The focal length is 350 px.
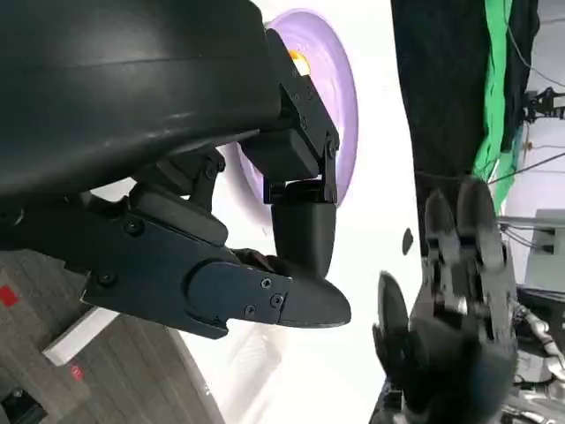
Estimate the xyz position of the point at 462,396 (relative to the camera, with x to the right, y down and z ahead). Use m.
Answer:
(0.091, 0.095, 0.179)

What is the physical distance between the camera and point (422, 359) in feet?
0.654

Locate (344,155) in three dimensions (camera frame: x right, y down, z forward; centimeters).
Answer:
(6.6, -6.8, 40.2)

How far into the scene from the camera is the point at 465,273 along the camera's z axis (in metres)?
0.207

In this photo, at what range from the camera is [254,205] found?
32.1cm

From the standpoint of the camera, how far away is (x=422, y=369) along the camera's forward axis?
199 millimetres

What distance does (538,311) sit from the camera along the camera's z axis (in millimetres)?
1127

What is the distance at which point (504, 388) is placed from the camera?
6.87 inches

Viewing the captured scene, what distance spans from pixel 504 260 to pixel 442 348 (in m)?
0.066

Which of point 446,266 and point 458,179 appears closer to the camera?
point 446,266

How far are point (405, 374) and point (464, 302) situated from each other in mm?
55

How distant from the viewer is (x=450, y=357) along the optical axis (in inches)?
7.57

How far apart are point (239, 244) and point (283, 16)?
20.1 cm

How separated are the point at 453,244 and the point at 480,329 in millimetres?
50

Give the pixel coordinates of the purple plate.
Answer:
(345, 106)

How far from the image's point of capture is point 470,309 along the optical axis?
20.1 cm
